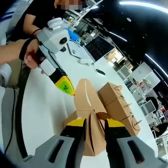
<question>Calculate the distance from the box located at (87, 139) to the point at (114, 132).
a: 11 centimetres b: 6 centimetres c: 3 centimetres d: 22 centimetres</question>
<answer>b</answer>
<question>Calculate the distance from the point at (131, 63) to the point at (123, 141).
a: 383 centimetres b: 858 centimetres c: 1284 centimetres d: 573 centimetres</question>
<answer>d</answer>
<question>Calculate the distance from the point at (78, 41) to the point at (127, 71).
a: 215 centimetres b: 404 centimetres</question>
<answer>a</answer>
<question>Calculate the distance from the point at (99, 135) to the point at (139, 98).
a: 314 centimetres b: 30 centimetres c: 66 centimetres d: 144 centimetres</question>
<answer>a</answer>
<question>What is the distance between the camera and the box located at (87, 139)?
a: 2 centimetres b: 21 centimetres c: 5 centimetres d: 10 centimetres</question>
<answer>d</answer>
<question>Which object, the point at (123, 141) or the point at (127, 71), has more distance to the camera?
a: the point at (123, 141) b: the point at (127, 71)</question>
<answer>b</answer>
